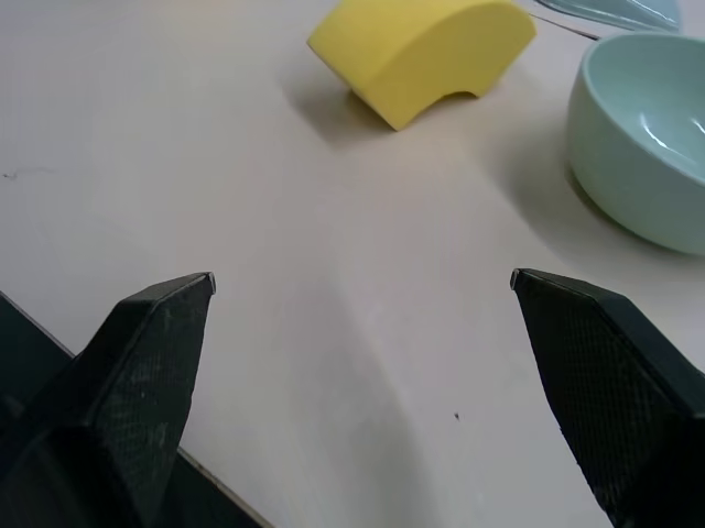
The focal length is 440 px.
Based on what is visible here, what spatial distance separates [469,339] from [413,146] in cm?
11.8

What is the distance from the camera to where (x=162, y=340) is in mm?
73

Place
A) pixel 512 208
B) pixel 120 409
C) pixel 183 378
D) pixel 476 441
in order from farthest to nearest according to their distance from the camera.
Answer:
pixel 512 208, pixel 476 441, pixel 183 378, pixel 120 409

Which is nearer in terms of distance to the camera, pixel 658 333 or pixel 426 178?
pixel 658 333

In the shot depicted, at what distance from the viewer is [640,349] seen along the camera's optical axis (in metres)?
0.063

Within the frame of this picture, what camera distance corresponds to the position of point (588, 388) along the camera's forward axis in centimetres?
7.2

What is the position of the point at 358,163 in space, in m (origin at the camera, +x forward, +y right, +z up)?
(0.232, 0.006, 0.053)

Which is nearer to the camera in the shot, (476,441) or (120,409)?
(120,409)

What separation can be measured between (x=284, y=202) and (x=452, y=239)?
82 mm

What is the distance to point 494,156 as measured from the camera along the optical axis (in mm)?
244

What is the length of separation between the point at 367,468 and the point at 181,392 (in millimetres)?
87

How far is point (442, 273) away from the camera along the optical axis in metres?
0.195

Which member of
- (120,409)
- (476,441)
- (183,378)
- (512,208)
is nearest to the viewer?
(120,409)

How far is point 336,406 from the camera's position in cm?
15.5

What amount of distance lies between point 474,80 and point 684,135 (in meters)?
0.118

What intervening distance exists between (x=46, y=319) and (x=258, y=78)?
0.599 feet

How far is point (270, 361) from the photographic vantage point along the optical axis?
16.3cm

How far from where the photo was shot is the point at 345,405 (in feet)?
0.511

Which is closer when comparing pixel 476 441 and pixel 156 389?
pixel 156 389

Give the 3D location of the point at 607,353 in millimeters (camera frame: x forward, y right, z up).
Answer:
(68, 41, -14)

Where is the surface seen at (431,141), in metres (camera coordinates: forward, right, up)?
(0.246, 0.048, 0.070)

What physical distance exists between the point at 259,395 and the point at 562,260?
149 millimetres

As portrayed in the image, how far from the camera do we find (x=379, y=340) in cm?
17.3
